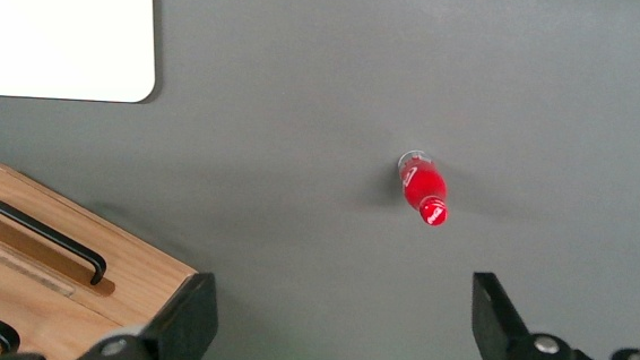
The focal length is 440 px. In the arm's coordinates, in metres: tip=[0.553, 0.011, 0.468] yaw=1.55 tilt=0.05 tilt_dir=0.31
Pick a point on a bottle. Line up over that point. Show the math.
Bottle: pixel (423, 183)
Going straight down, the gripper lands at: (356, 111)
Gap right in the picture ≈ 0.078 m
Gap up in the picture ≈ -0.071 m
Picture right, in the arm's axes = (cos(yaw), sin(yaw)) = (cos(1.55), sin(1.55)) = (0.021, 1.000)
Picture up, in the arm's axes = (-sin(yaw), cos(yaw)) = (-1.000, 0.021)
Move = gap right × picture right + gap up × picture up = 0.078 × (0.021, 1.000) + (-0.071) × (-1.000, 0.021) = (0.073, 0.077) m
New position = tip + move = (0.553, 0.011) + (0.073, 0.077) = (0.626, 0.088) m
Length of the move = √(0.073² + 0.077²) = 0.106 m
Lined up before moving (within 0.02 m)? 0.106 ≥ 0.02, so no
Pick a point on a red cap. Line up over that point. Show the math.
Red cap: pixel (433, 210)
Going straight down, the gripper lands at: (356, 111)
Gap right in the picture ≈ 0.082 m
Gap up in the picture ≈ -0.084 m
Picture right, in the arm's axes = (cos(yaw), sin(yaw)) = (cos(1.55), sin(1.55)) = (0.021, 1.000)
Picture up, in the arm's axes = (-sin(yaw), cos(yaw)) = (-1.000, 0.021)
Move = gap right × picture right + gap up × picture up = 0.082 × (0.021, 1.000) + (-0.084) × (-1.000, 0.021) = (0.086, 0.080) m
New position = tip + move = (0.553, 0.011) + (0.086, 0.080) = (0.639, 0.091) m
Length of the move = √(0.086² + 0.080²) = 0.117 m
Lined up before moving (within 0.02 m)? 0.117 ≥ 0.02, so no
